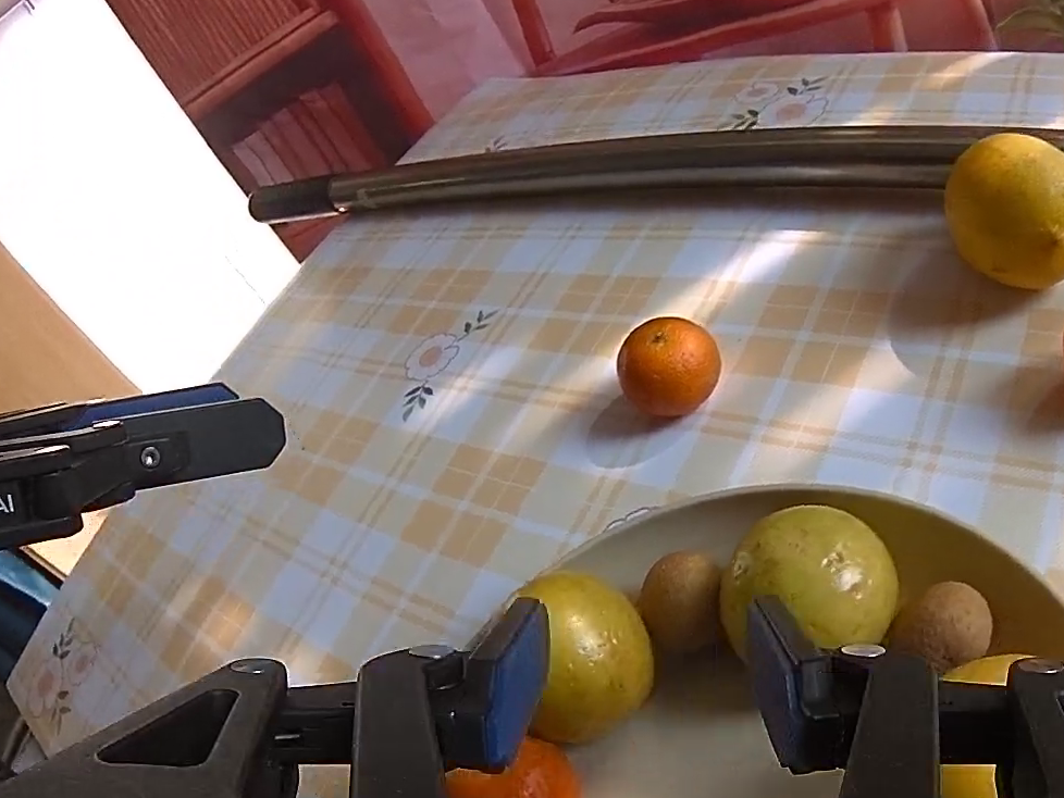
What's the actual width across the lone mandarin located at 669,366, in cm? Roughly 3.8 centimeters
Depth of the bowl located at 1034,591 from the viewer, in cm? Roughly 18.3 centimeters
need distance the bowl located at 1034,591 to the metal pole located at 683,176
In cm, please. Roughly 27.3 centimeters
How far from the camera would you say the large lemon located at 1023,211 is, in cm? Roughly 24.7 centimeters
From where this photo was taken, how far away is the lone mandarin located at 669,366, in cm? Roughly 28.6 centimeters
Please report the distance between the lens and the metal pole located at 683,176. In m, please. Roughly 0.388 meters
